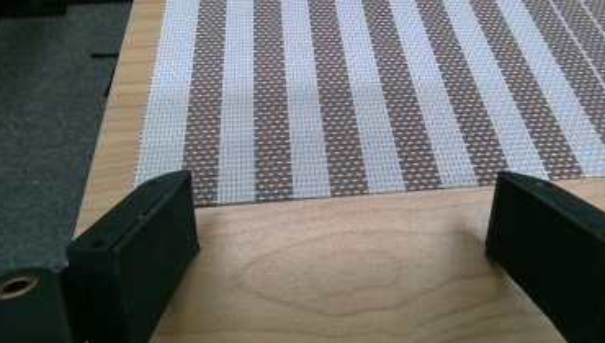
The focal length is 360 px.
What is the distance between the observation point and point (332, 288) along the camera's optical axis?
93 mm

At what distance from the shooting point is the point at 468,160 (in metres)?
0.110

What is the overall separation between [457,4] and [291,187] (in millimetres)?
108

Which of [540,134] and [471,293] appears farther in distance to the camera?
[540,134]

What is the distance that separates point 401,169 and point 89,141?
38.99 inches

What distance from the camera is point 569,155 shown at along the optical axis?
0.362 feet

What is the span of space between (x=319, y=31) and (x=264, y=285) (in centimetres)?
9.7

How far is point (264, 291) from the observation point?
93 millimetres

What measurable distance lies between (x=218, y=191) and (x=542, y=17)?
0.145 m

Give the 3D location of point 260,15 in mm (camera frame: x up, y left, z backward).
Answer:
(63, 17, -143)

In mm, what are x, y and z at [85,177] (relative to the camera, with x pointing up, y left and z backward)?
(-14, 525, -863)

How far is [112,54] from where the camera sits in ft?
3.455

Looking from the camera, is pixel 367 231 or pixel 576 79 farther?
pixel 576 79

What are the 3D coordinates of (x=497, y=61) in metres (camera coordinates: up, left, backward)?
(0.041, -0.073, -0.130)

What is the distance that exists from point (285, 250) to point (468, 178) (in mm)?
60

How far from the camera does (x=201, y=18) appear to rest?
143 mm

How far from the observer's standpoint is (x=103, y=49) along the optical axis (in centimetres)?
106.2

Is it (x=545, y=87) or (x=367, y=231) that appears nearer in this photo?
(x=367, y=231)

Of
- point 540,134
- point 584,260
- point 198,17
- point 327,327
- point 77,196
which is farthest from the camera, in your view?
point 77,196

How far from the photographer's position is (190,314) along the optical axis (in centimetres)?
9.0

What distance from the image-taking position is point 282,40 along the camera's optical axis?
13.6cm

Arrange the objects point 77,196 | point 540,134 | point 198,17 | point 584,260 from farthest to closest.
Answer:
point 77,196
point 198,17
point 540,134
point 584,260

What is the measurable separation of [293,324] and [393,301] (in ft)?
0.086
